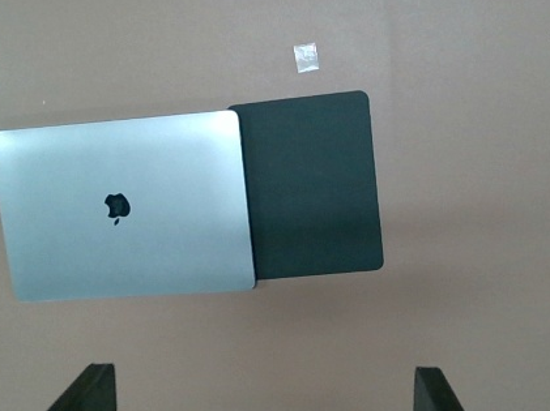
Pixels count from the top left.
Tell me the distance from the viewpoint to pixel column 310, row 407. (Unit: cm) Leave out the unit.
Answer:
63.0
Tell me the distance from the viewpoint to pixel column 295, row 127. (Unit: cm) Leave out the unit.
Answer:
56.8
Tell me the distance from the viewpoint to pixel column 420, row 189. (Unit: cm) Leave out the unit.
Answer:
56.5
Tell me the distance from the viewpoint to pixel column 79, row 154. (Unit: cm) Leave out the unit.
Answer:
59.5
